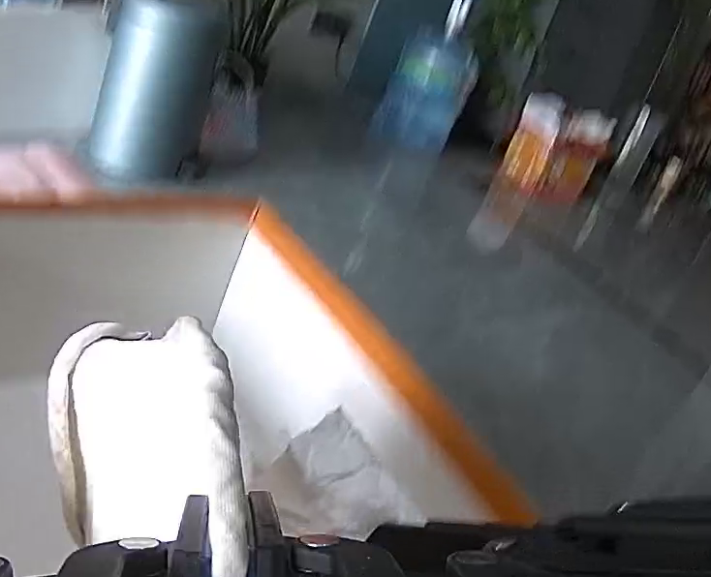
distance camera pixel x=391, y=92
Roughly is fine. 8 feet from the camera.
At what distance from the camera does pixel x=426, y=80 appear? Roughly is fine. Looks like 8 feet.
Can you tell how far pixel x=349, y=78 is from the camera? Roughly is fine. 8 feet.
